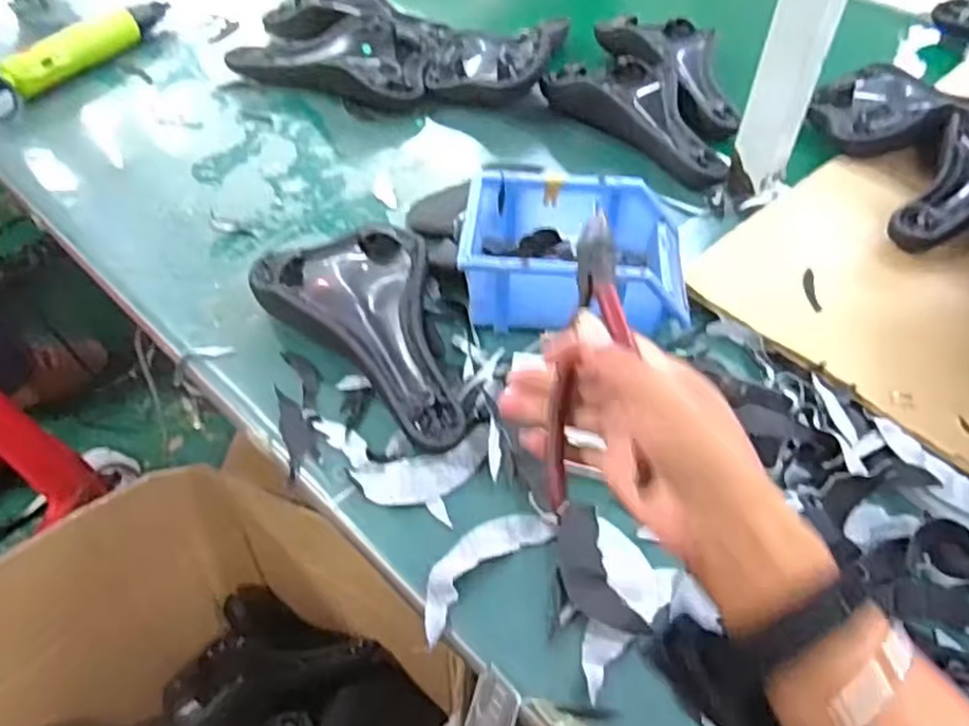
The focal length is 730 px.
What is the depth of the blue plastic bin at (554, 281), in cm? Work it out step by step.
Endpoints: (457, 253), (680, 253)
Real size ≈ 18.5 cm
Size in pixels = 680 - 457 = 223 px
Distance = focal length · real size / size in pixels = 730 · 18.5 / 223 = 60.6 cm
